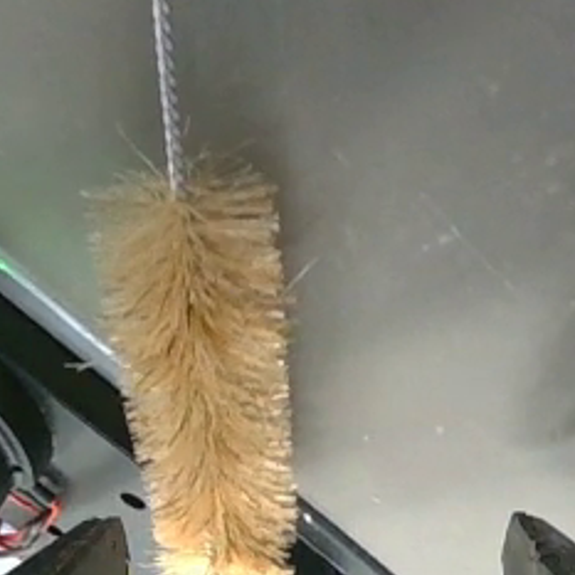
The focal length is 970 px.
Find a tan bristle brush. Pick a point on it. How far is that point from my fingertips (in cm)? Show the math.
Where the fingertips would meet: pixel (307, 533), depth ≈ 14.9 cm
Tan bristle brush: pixel (201, 383), depth ≈ 13.7 cm
Forward = object depth - fingertip depth = 13.7 - 14.9 = -1.2 cm
Right of the fingertips ≈ -1.5 cm
Down from the fingertips ≈ -2.3 cm
Distance = √(forward² + right² + down²) = √((-1.2)² + (-1.5)² + (-2.3)²) = 3.0 cm
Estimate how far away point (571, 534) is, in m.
0.17
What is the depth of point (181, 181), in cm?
13.2
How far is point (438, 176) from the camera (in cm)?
12.0
